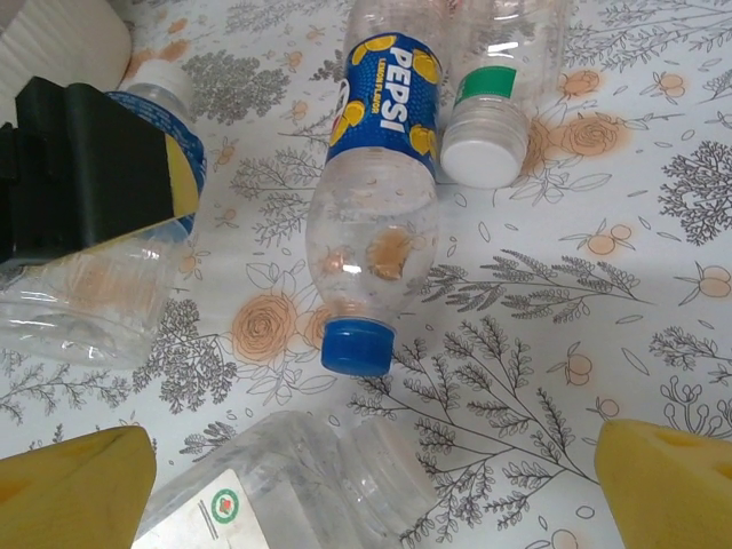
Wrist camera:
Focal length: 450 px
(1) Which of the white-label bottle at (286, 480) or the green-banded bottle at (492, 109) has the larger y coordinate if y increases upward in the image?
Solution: the green-banded bottle
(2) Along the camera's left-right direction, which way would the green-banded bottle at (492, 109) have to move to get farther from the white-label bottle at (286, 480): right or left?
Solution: right
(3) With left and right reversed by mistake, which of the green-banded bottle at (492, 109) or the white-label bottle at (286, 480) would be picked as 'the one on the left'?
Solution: the green-banded bottle
